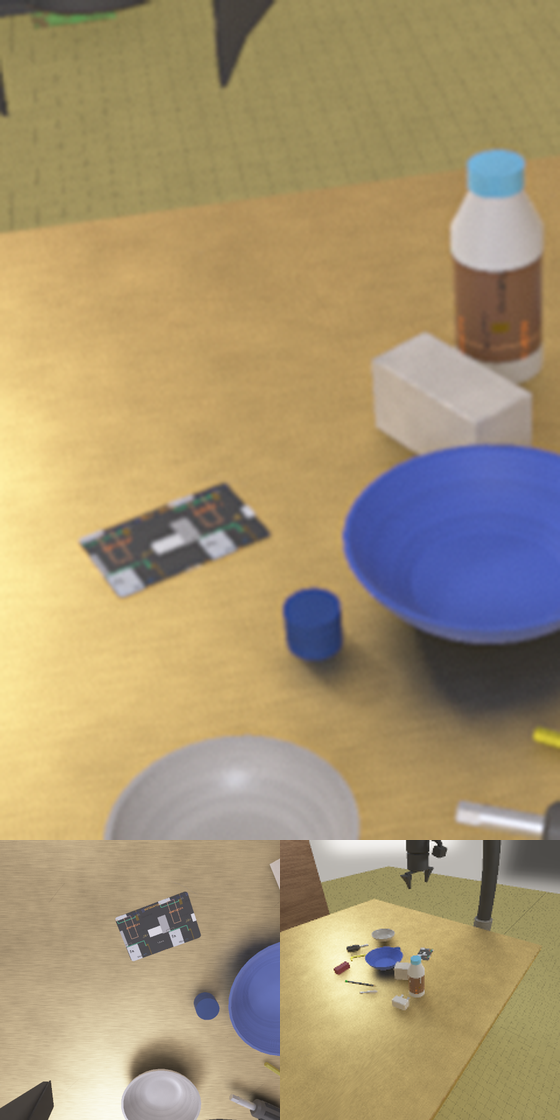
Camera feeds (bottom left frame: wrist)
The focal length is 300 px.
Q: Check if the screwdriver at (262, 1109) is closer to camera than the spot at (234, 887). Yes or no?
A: no
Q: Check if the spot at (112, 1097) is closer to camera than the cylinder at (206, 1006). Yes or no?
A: no
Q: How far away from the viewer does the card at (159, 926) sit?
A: About 33.6 cm from the camera.
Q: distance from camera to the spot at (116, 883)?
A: It's roughly 32.6 cm from the lens.
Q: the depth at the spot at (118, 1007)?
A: The spot at (118, 1007) sits about 36.9 cm away.
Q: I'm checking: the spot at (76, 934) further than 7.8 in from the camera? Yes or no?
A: yes
